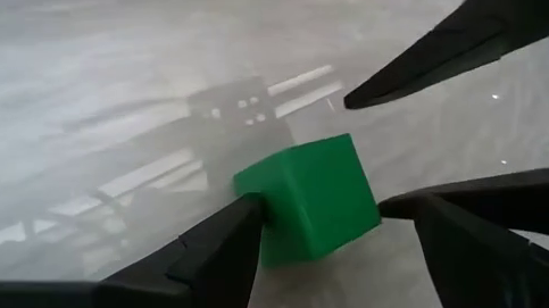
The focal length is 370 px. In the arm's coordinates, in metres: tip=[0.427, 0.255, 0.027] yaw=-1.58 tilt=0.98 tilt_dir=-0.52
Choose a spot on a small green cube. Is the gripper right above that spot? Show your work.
Small green cube: pixel (308, 197)
Going straight down, the gripper lands at: (335, 205)
Offset right in the picture ≈ -0.015 m
Offset up in the picture ≈ -0.002 m
Picture right, in the arm's axes = (cos(yaw), sin(yaw)) = (cos(-1.58), sin(-1.58)) = (-0.009, -1.000)
Picture up, in the arm's axes = (-sin(yaw), cos(yaw)) = (1.000, -0.009)
Move = offset right · picture right + offset up · picture up = -0.015 · (-0.009, -1.000) + (-0.002) · (1.000, -0.009) = (-0.002, 0.015) m
New position = tip + move = (0.427, 0.255) + (-0.002, 0.015) = (0.425, 0.270) m
Distance to move = √((-0.002)² + 0.015²) = 0.015 m
Lined up (within 0.02 m)? 0.015 < 0.02, so yes
